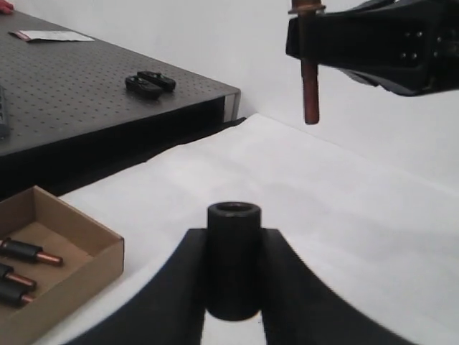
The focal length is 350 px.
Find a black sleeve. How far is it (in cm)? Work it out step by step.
Location: (234, 265)
Edges: (230, 321), (234, 202)
Span in pixels = √((234 − 230)² + (321 − 202)²) = 119 px
True span ≈ 3.6 cm
Distance = focal length × true span / span in pixels = 350 × 3.6 / 119 = 10.6 cm
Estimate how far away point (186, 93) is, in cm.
80.2
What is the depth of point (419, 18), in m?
0.188
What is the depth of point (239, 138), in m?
0.752
